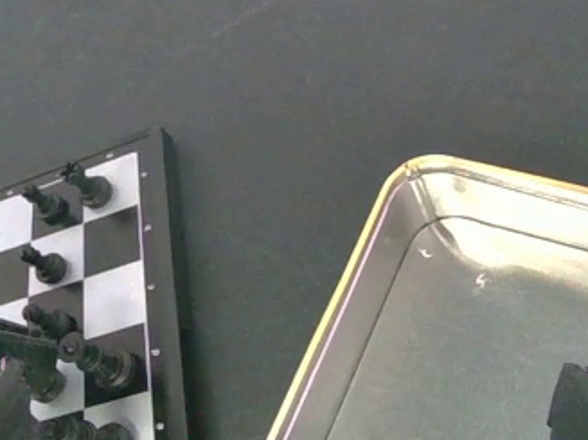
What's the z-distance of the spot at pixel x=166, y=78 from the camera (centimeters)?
40.5 centimeters
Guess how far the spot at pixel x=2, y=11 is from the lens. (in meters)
0.493 meters
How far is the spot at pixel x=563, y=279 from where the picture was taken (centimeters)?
27.9 centimeters
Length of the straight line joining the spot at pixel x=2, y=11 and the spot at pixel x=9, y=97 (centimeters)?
9.1 centimeters
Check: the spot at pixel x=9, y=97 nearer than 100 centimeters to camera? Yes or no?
Yes
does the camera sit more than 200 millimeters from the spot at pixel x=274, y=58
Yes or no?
Yes
